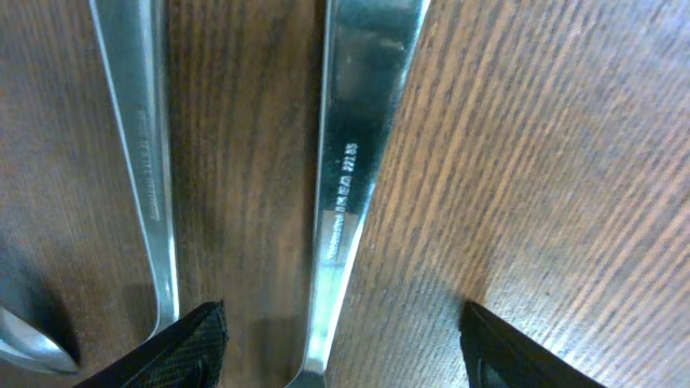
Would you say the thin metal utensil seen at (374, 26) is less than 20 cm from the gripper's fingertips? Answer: yes
